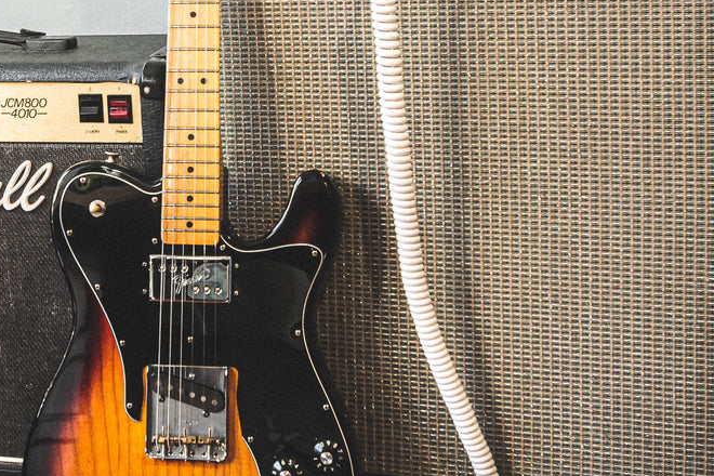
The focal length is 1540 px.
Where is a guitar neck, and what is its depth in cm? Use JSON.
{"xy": [193, 15], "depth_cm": 146.7}
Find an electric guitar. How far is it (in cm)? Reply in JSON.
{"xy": [177, 290], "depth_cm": 144.6}
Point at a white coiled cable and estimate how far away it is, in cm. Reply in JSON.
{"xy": [409, 232], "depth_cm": 142.6}
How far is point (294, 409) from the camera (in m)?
1.421
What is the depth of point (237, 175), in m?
1.522
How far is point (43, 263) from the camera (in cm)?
157.5
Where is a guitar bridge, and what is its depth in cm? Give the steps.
Location: (186, 412)
Edge pixels: (185, 460), (188, 365)
Span in pixels = sqrt((188 - 185)^2 + (460 - 365)^2) = 95 px
True span: about 8.9 cm
Distance = focal length * true span / span in pixels = 1540 * 8.9 / 95 = 144.3 cm
